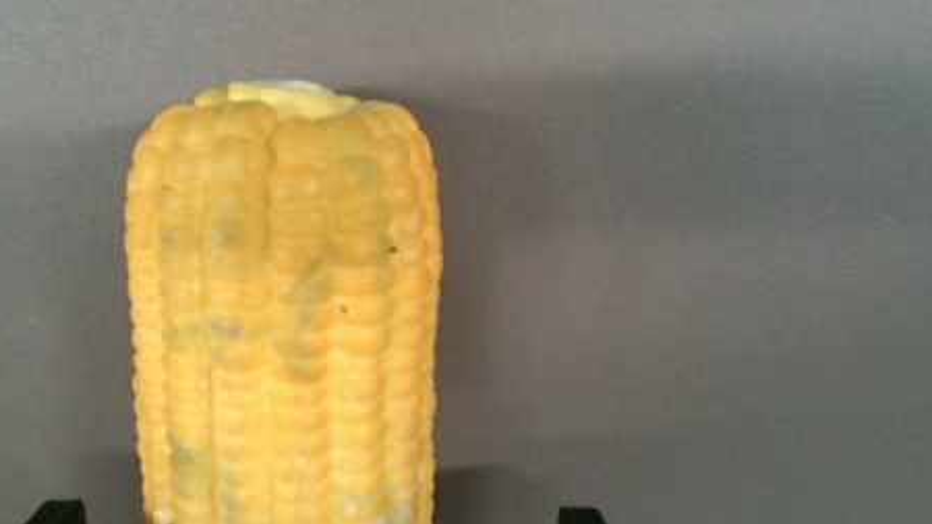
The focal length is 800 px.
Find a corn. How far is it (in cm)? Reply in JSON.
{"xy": [282, 228], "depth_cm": 10.8}
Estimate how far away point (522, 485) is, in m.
0.166
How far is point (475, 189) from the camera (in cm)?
15.2
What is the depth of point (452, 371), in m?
0.160
